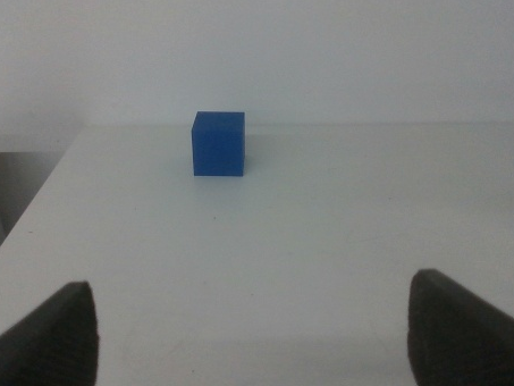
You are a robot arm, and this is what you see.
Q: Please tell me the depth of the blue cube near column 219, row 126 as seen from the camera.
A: ~20.2 in
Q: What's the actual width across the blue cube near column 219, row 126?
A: ~2.0 in
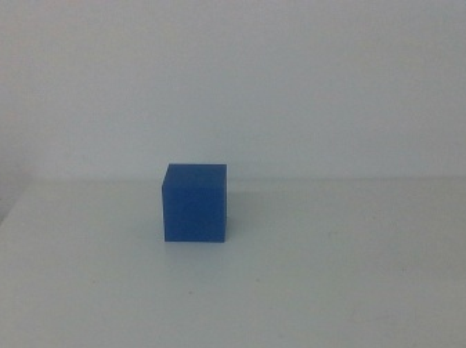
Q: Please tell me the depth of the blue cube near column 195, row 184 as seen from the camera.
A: ~20.0 in
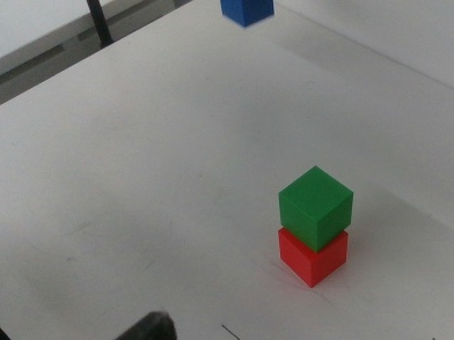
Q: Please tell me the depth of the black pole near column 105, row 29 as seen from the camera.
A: ~34.3 in
